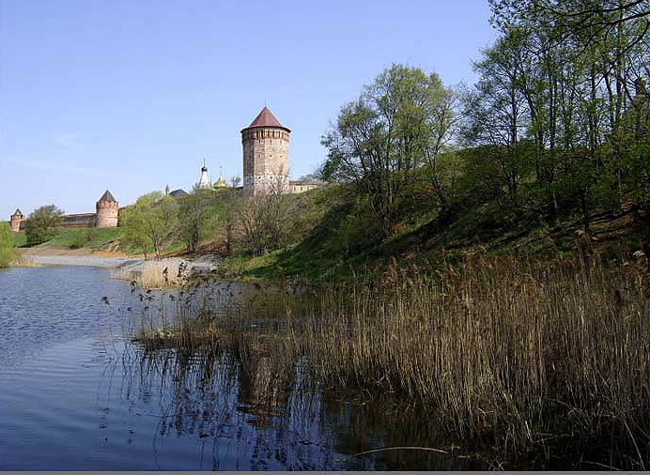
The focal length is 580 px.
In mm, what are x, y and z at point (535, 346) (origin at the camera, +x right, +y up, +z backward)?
(1997, -1036, -5537)

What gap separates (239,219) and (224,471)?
33962 millimetres

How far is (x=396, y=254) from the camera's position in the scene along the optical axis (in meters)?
22.6

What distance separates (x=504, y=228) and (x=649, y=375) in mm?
15180

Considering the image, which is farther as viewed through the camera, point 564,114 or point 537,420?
point 564,114

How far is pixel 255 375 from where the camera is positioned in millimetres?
7008

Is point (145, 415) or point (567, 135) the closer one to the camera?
point (145, 415)

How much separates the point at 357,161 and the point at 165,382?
17621 millimetres

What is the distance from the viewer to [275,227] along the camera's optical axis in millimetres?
35275

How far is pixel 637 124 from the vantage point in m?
12.0

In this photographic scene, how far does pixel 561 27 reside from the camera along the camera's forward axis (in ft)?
30.8

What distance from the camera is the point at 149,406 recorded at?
21.2ft

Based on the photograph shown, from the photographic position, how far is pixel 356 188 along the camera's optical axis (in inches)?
960

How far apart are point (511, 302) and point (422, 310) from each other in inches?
39.4

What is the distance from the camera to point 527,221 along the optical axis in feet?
61.9

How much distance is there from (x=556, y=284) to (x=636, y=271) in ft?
4.51

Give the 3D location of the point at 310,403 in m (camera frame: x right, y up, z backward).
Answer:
(-0.16, -1.80, -6.34)

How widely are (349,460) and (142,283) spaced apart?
1549 cm

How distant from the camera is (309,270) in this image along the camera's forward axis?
2478cm

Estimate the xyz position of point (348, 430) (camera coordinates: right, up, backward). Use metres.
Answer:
(0.22, -1.84, -5.59)

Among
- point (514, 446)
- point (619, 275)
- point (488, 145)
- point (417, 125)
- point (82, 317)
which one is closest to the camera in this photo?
point (514, 446)

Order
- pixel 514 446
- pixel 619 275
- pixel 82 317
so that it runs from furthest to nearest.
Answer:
1. pixel 82 317
2. pixel 619 275
3. pixel 514 446

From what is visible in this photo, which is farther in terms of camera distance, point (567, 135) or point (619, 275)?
point (567, 135)
